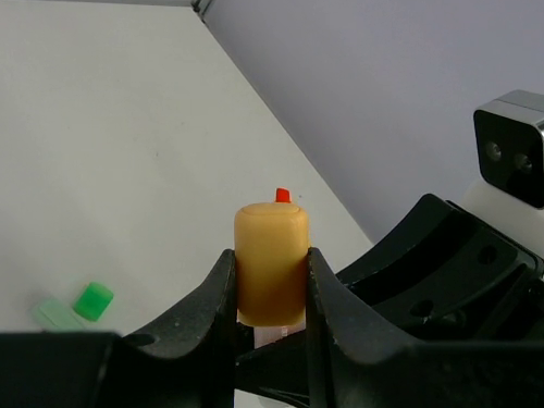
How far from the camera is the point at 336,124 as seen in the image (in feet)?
2.632

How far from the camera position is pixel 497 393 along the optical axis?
32mm

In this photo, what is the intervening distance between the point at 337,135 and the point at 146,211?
426mm

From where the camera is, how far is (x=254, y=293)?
0.438 feet

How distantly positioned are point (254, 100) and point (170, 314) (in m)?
0.724

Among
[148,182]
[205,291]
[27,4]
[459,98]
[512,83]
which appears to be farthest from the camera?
[459,98]

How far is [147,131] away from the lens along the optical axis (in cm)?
58.7

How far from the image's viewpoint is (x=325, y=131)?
82.1cm

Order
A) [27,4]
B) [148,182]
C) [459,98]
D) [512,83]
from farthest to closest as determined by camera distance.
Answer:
[459,98]
[512,83]
[27,4]
[148,182]

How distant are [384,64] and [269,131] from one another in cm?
22.6

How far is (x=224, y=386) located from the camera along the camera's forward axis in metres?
0.097

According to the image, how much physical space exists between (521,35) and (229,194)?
0.474m

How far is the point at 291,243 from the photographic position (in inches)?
5.18

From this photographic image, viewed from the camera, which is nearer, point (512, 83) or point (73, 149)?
point (73, 149)

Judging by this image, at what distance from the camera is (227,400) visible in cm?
10.5

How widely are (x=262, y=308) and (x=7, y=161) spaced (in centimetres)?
42.2

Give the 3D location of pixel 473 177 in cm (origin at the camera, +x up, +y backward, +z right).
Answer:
(4.3, -69.5, 33.2)

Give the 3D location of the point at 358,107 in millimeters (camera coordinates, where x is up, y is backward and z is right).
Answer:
(175, -768, 156)

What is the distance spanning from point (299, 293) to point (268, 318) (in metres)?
0.013

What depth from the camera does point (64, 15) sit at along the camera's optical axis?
2.006 feet

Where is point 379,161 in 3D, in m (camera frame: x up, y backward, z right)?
(0.078, -0.779, 0.196)

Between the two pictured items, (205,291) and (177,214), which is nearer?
(205,291)
